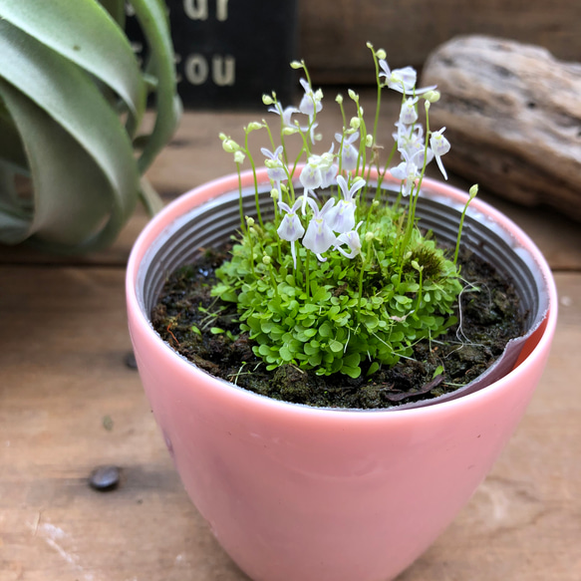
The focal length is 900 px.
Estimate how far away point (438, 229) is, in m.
0.203
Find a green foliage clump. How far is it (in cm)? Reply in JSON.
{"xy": [338, 297], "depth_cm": 16.9}
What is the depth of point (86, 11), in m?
0.199
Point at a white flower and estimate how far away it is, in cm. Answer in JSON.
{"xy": [291, 225], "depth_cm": 15.5}
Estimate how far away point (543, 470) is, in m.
0.226
